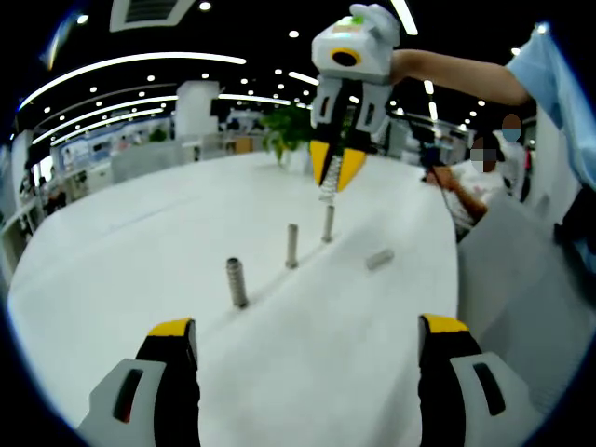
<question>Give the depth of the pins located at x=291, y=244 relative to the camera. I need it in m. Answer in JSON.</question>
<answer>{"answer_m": 0.233}</answer>
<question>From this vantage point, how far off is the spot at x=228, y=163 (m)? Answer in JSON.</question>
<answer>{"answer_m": 0.879}</answer>
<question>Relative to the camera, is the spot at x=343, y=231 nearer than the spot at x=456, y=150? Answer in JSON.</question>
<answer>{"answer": true}</answer>
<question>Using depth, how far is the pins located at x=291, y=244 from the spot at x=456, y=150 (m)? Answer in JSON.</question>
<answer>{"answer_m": 5.832}</answer>
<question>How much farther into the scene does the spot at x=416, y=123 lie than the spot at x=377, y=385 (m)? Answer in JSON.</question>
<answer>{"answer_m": 4.065}</answer>
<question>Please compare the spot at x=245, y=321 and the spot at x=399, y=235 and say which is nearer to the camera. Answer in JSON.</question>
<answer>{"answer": "spot at x=245, y=321"}</answer>
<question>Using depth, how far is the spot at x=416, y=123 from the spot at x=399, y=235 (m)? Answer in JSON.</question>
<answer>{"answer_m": 5.581}</answer>
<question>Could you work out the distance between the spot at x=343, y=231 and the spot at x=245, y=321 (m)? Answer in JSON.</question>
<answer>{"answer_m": 0.230}</answer>
